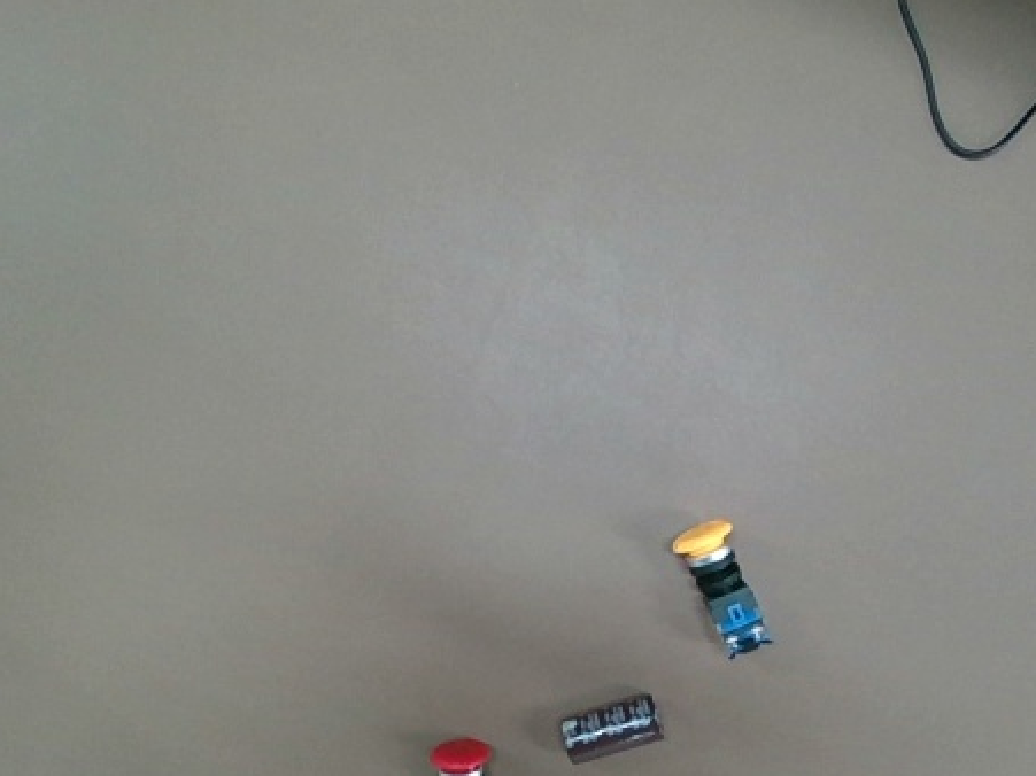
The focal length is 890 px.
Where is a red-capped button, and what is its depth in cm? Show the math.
Position in the image: (465, 756)
Opposite edges: (433, 755), (490, 755)
Size in the image = 490 - 433 = 57 px
True size ≈ 3.7 cm
Distance = focal length · true size / size in the image = 890 · 3.7 / 57 = 57.8 cm
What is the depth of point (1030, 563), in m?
0.56
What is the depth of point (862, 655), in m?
0.57
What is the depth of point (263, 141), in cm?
56.9
